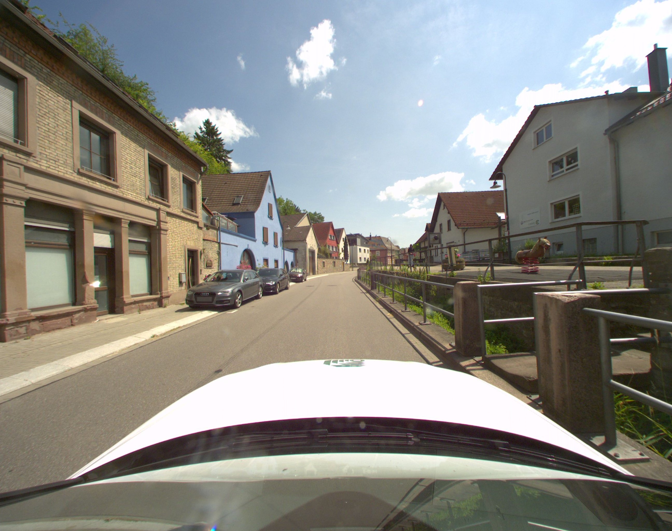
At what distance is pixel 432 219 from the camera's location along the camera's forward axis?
113ft

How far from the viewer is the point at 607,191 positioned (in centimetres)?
1275

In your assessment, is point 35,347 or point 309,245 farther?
point 309,245

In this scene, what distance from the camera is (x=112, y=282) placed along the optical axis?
8.33 metres

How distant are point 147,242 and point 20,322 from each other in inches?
193

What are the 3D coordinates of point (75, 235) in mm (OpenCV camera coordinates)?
(-7505, -805, 7114)

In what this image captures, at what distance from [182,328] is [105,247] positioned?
4316 millimetres

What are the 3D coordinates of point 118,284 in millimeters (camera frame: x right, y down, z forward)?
(-7383, 675, 8341)

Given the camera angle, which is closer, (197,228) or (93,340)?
(93,340)

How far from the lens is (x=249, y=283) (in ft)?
35.5

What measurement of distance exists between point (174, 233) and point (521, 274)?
42.2ft

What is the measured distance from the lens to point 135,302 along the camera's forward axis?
8.78m

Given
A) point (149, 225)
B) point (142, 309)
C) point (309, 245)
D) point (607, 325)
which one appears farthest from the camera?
point (309, 245)

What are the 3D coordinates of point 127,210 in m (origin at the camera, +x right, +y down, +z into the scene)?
(-7.32, -1.81, 8.64)

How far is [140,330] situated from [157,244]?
5.26 meters

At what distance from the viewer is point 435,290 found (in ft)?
27.1

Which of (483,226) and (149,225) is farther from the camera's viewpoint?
(483,226)

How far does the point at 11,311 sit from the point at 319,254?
1664 inches

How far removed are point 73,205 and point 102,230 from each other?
1216mm

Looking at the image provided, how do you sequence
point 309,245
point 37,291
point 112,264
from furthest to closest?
1. point 309,245
2. point 112,264
3. point 37,291

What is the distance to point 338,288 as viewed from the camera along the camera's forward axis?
58.0ft

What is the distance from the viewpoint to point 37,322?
19.4 ft

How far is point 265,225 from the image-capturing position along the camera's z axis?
83.0 feet
